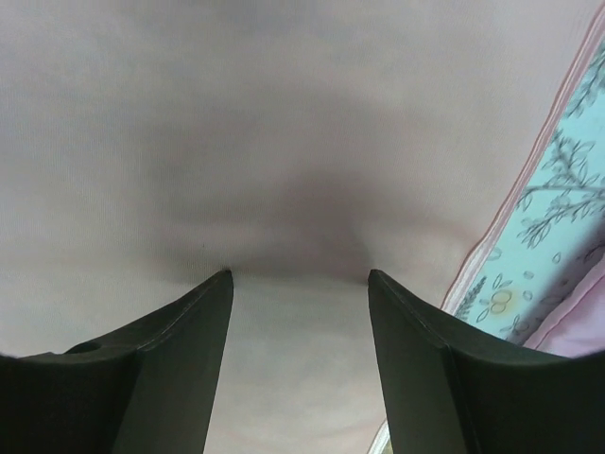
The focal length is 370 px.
whether point column 469, row 247 is farther from the viewer than point column 388, row 354
[A] Yes
[B] No
[A]
Estimate the camera's range to point column 1, row 183.
[A] 59 mm
[B] 127 mm
[C] 28 mm
[B]
Find the depth of point column 579, row 218.
[A] 144 mm
[B] 68 mm
[C] 32 mm
[A]
How far is point column 406, row 390 away from point column 1, row 183?
[A] 313 mm
[B] 147 mm
[B]
